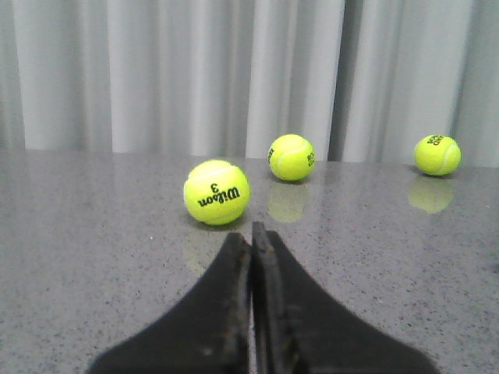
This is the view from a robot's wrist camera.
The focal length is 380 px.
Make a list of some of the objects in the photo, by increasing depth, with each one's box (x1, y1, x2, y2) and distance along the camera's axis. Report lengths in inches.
1. yellow tennis ball: [183, 160, 250, 225]; 14.5 in
2. yellow tennis ball: [268, 134, 315, 181]; 20.7 in
3. yellow tennis ball: [414, 135, 461, 175]; 23.1 in

